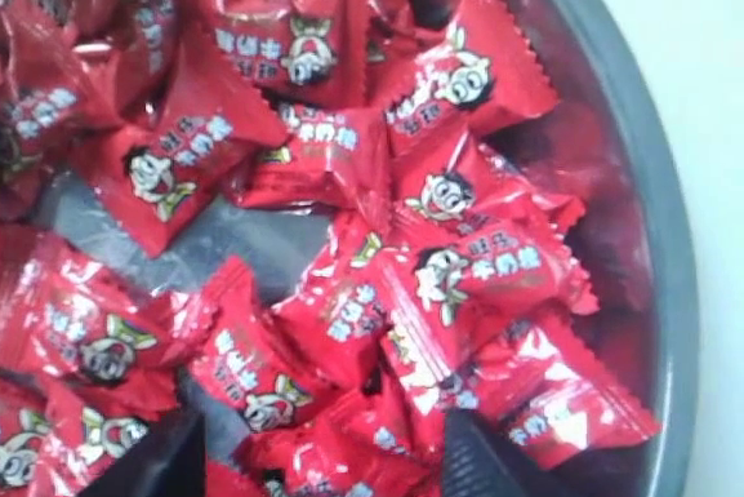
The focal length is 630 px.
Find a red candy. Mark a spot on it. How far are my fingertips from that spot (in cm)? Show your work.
Where the fingertips would meet: pixel (326, 451), depth ≈ 12.0 cm
Red candy: pixel (246, 364), depth ≈ 13.3 cm
Forward = object depth - fingertip depth = 13.3 - 12.0 = 1.3 cm
Right of the fingertips ≈ -1.7 cm
Down from the fingertips ≈ -1.5 cm
Straight-line distance = √(forward² + right² + down²) = √(1.3² + (-1.7)² + (-1.5)²) = 2.6 cm
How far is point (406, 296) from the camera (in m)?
0.13
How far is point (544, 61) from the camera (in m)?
0.14
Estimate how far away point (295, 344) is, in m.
0.14
